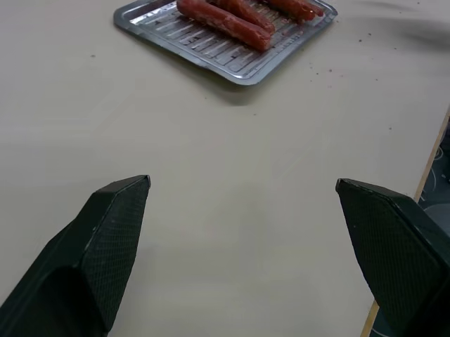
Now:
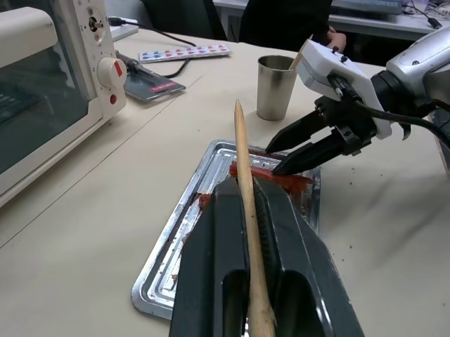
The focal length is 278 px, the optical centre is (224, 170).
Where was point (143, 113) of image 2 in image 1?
out of view
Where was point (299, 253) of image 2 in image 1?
on the gripper
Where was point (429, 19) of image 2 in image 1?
out of view
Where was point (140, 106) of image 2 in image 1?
out of view
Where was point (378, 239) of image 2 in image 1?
[373, 88]
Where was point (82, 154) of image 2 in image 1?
out of view
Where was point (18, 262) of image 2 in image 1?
out of view
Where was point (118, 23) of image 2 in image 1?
out of view
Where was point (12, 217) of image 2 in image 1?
out of view
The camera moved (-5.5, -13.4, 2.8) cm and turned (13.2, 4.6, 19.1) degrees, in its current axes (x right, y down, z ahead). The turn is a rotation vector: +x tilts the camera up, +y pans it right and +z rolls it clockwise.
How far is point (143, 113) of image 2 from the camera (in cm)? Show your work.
Same point in image 1: out of view, so can't triangulate
Estimated depth ≈ 46.9 cm
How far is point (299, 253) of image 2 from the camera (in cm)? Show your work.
Same point in image 1: it moves with the camera, so can't triangulate
Estimated depth ≈ 6.2 cm
